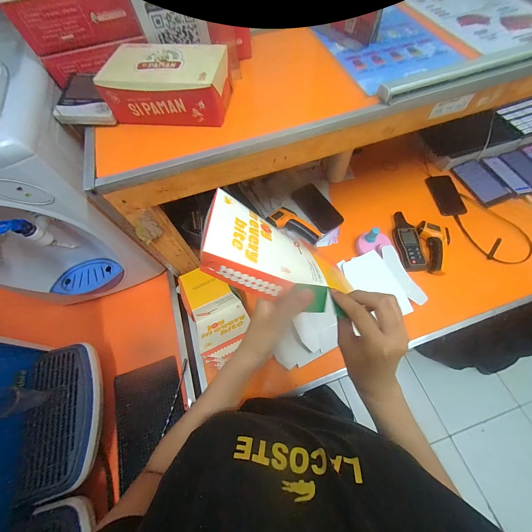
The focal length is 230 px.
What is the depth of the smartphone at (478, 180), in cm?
72.3
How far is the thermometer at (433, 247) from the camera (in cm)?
63.6
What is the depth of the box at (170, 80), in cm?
37.1
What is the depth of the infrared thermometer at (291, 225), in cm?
65.5
